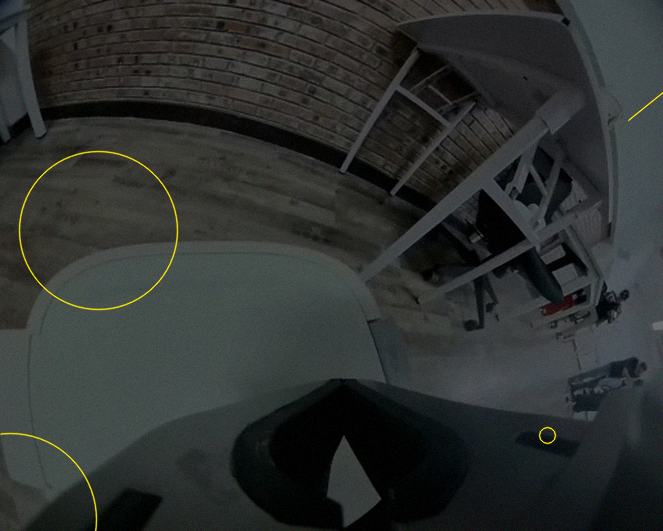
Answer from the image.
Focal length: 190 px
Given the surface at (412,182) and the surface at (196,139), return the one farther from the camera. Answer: the surface at (412,182)
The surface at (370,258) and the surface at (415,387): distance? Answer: 52.1 cm
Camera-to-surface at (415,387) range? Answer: 56.5 cm
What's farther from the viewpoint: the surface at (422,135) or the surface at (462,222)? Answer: the surface at (462,222)
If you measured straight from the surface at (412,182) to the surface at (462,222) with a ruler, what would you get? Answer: 54.0 cm
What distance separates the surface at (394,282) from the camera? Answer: 77.3 cm
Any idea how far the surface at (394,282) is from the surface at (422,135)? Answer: 80.0 cm
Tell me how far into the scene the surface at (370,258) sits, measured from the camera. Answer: 78.8 cm
